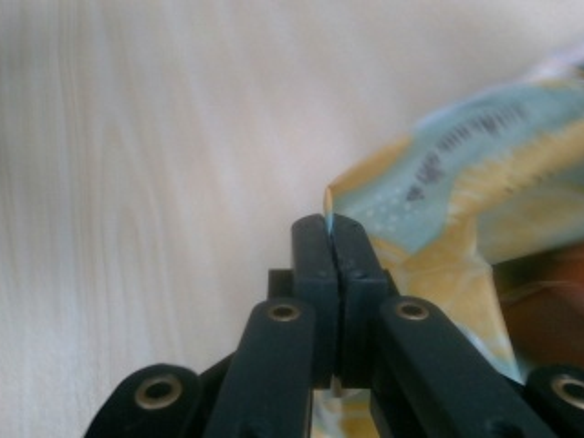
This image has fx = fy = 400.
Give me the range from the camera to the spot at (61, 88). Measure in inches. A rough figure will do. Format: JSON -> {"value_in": 7}
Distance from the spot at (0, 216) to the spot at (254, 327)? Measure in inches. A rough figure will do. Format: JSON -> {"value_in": 6}
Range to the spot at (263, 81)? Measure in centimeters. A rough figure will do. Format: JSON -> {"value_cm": 19}
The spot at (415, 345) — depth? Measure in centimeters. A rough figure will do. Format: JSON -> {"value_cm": 6}
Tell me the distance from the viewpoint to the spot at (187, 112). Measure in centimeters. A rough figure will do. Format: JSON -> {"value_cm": 18}
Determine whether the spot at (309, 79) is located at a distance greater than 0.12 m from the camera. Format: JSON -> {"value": true}
